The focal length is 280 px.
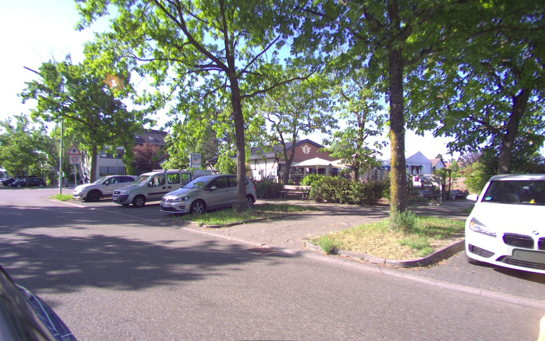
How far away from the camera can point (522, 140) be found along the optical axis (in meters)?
11.6

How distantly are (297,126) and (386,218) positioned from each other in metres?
9.27

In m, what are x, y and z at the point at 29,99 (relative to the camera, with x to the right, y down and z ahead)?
(-15.30, -4.40, 18.15)

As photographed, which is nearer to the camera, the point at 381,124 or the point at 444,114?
the point at 444,114

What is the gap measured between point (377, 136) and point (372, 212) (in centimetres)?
679

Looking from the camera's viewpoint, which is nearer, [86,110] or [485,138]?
[485,138]

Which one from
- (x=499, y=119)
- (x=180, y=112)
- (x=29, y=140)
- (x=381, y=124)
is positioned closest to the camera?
(x=180, y=112)

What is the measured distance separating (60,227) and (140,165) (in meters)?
35.3

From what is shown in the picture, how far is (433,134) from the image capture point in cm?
1579

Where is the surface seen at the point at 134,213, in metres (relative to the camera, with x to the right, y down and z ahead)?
(-5.71, 1.84, 12.11)

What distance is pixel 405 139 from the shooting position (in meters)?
6.71

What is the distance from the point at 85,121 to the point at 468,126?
988 inches

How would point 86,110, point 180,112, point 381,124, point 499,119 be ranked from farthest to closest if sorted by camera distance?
point 86,110 > point 381,124 > point 499,119 > point 180,112

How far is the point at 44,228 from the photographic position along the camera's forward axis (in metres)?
8.35

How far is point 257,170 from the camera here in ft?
88.5

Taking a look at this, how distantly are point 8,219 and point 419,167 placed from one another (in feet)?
79.4

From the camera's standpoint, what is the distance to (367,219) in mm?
9304

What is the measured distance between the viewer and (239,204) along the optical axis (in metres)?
12.1

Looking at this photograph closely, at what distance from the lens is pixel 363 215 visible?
33.5 feet

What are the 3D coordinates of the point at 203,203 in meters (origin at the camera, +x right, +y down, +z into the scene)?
(-2.49, 1.28, 10.81)

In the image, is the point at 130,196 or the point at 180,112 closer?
the point at 180,112

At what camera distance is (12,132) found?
42.3 metres

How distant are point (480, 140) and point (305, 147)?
1414 centimetres
